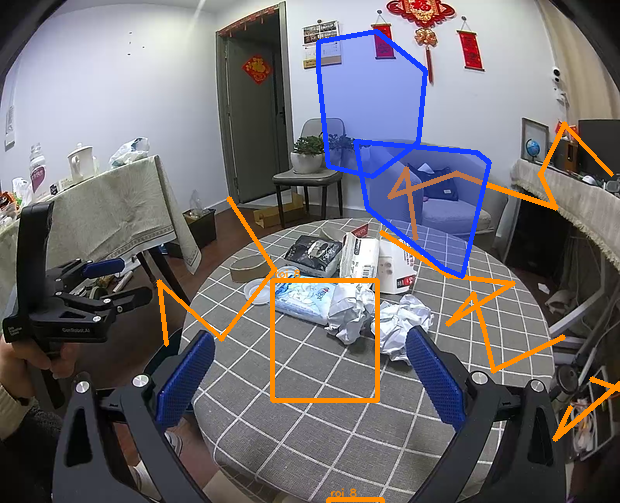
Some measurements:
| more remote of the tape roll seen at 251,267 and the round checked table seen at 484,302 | the tape roll |
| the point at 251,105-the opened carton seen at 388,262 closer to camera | the opened carton seen at 388,262 |
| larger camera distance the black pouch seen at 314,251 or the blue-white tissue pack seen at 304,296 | the black pouch |
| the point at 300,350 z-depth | 8.4 inches |
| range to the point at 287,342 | 8.8 inches |
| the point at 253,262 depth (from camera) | 13.4 inches |
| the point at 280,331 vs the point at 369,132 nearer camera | the point at 280,331 |
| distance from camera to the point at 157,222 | 24.8 inches |
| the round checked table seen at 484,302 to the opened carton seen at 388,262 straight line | 5.7 inches |
